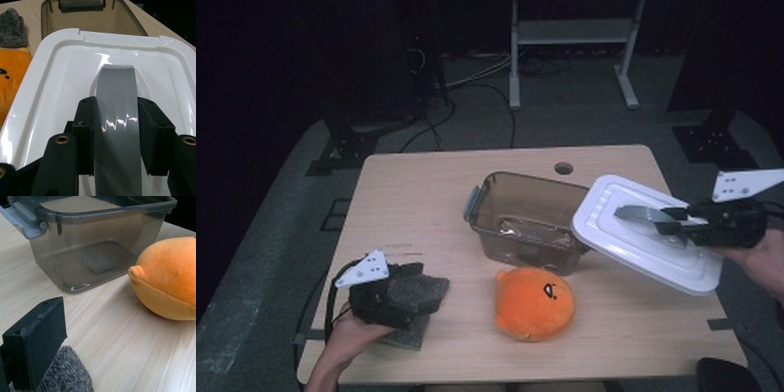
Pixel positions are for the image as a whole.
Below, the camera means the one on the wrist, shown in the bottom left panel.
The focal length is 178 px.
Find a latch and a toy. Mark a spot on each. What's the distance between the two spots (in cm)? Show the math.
Latch: at (20, 218), depth: about 19.9 cm
Toy: at (179, 279), depth: about 20.7 cm
Difference in the image plane: about 19.4 cm
Depth difference = 20.7 - 19.9 = 0.8 cm
Straight-line distance = sqrt(difference in the image plane^2 + depth difference^2) = sqrt(19.4^2 + 0.8^2) = 19.4 cm
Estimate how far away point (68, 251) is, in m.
0.22
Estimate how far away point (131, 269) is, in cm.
22.8
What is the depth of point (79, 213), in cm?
18.8
